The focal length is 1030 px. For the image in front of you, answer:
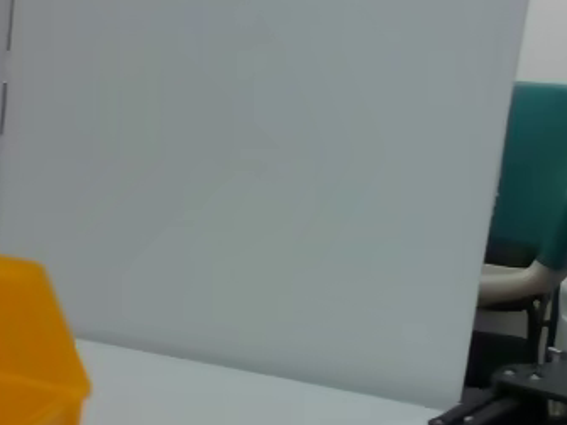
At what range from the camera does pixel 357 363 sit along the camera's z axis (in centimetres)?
82.0

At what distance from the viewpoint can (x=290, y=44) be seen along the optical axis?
801mm

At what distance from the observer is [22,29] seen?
0.833 meters

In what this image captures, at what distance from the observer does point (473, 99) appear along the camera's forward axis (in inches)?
30.99

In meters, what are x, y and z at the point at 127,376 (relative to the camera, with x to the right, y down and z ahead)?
(-0.116, 0.123, 0.760)

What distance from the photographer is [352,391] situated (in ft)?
2.687

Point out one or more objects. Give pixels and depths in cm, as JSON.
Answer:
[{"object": "teal chair", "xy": [535, 198], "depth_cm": 178.2}]

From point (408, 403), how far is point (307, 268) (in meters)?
0.130

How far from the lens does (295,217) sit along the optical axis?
815 mm

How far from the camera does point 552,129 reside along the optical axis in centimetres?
180.5

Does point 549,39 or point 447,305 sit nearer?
point 447,305

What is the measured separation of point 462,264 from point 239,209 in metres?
0.176

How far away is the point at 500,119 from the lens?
786mm

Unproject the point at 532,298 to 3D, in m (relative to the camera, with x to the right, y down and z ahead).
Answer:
(0.371, 0.131, 1.607)

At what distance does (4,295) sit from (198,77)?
34.5 centimetres

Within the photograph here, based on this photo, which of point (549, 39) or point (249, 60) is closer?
point (249, 60)

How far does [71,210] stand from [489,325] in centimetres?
149.4

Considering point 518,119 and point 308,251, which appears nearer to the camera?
point 308,251
